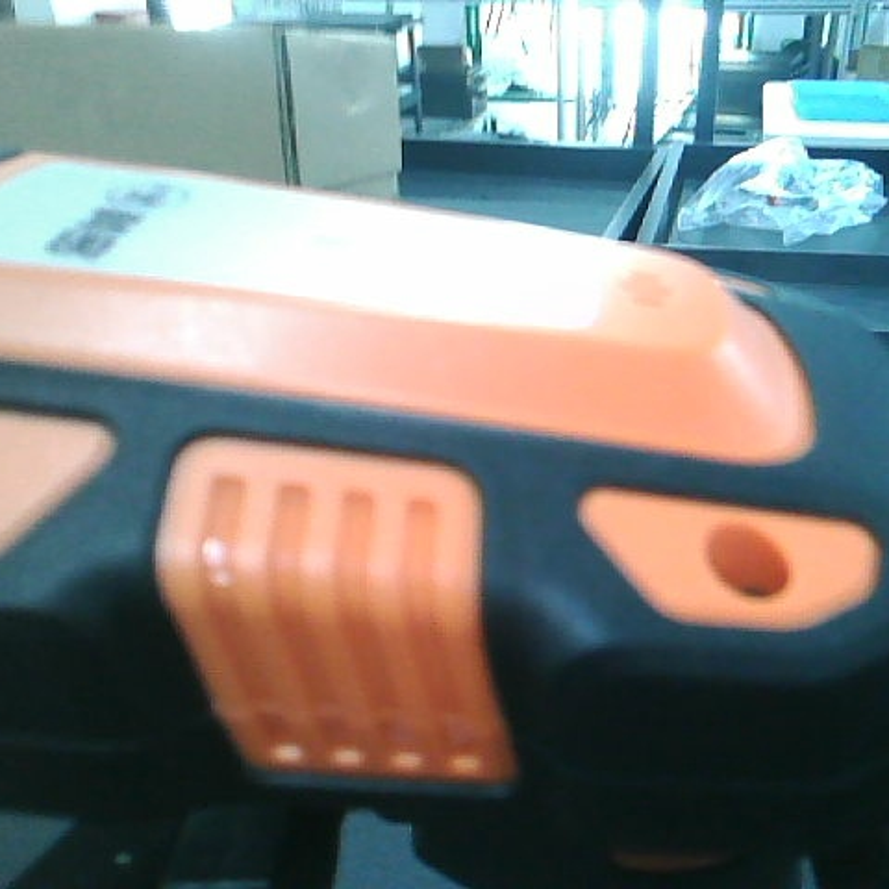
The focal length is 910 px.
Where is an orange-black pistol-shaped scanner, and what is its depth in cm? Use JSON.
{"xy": [436, 538], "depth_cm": 5.7}
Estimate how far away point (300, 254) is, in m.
0.078
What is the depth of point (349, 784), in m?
0.066
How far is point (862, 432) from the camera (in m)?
0.069
